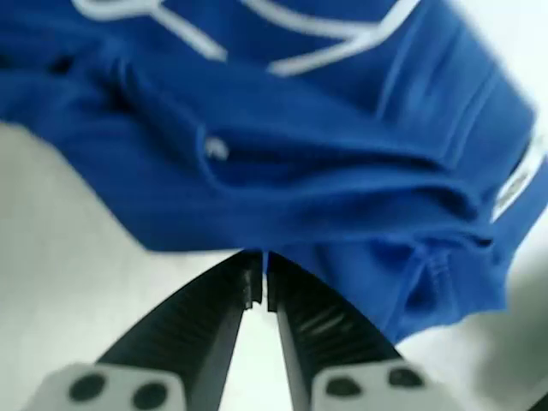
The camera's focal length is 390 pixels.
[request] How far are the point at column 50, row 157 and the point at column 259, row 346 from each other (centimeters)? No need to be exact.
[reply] Close to 11 cm.
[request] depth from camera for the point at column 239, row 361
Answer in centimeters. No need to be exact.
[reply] It's roughly 17 cm from the lens.
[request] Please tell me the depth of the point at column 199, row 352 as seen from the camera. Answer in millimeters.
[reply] 85 mm or so.
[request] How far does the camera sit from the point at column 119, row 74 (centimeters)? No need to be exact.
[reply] The point at column 119, row 74 sits about 12 cm away.
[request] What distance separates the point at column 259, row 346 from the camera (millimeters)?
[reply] Roughly 165 mm.
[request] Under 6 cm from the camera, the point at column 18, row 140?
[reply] no
